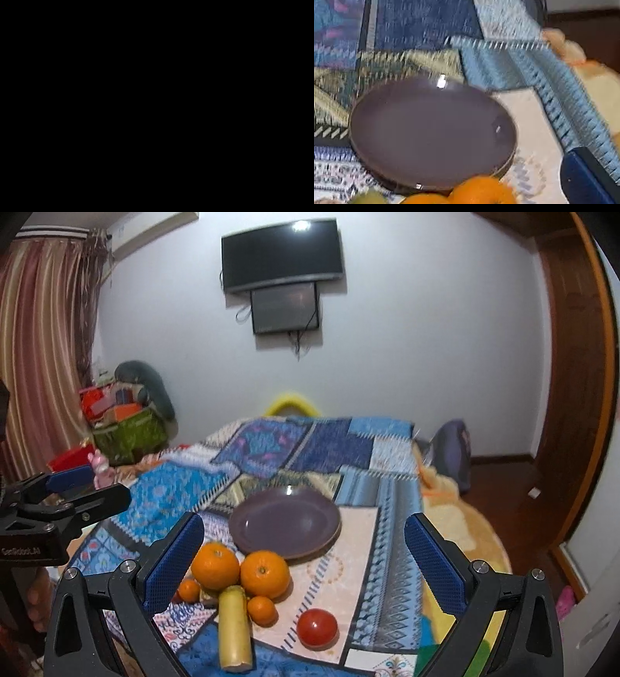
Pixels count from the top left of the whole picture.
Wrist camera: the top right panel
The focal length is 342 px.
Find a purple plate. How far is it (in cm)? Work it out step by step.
Location: (432, 133)
Edge pixels: (348, 136), (516, 133)
Apparent size = √((516 - 348)² + (136 - 133)²) = 168 px
Actual size ≈ 19.3 cm
Depth = focal length × actual size / apparent size = 342 × 19.3 / 168 = 39.3 cm
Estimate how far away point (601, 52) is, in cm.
175.9
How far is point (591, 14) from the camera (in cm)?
208.0
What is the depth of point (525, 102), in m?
0.46
